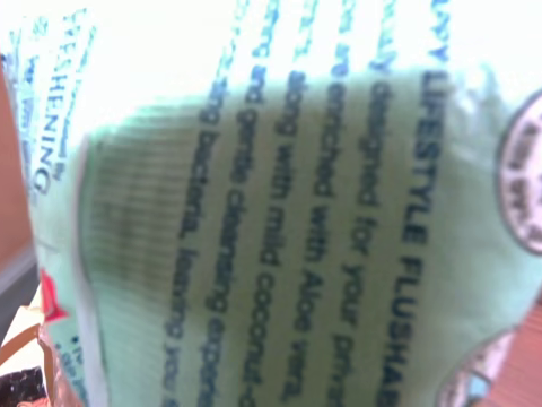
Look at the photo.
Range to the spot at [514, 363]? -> 50.5 centimetres
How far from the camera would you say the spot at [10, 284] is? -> 27.1 centimetres
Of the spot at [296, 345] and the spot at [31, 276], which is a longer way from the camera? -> The spot at [31, 276]
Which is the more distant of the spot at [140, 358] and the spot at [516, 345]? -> The spot at [516, 345]
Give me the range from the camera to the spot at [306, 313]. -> 4.9 centimetres
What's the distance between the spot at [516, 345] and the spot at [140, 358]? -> 60.6 centimetres
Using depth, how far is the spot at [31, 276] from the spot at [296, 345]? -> 31.0 centimetres
